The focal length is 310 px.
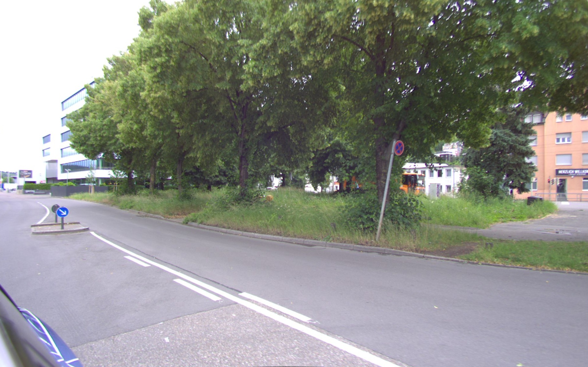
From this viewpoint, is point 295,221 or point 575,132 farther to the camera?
point 575,132

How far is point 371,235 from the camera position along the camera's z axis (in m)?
9.44

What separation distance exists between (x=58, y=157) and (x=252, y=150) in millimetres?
85552

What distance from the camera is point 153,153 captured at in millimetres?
25445

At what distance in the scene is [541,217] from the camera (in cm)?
1619

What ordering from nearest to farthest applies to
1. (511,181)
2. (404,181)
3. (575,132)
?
(404,181) → (511,181) → (575,132)

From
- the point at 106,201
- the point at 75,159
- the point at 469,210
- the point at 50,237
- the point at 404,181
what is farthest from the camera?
the point at 75,159

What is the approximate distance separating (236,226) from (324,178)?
1731 cm

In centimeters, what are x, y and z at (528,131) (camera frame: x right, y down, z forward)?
(1668, -347, 2129)

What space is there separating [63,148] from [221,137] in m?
74.4

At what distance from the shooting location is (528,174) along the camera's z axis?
68.6 ft

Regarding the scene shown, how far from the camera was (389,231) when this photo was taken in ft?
30.4

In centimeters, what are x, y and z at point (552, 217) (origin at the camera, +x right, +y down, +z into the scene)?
(1398, 180, 1623)

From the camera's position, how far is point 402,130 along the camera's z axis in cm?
1000

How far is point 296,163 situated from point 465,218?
30.8 ft

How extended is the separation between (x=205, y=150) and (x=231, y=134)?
8.05ft

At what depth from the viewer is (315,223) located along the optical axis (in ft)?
33.0

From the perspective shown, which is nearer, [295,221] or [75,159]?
[295,221]

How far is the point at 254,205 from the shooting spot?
14.4 m

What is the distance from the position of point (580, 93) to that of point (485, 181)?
12038 mm

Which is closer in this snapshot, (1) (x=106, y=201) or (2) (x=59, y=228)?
(2) (x=59, y=228)

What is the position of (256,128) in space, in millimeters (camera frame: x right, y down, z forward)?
(-1633, -2554, 14942)

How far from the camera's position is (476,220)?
13.9m
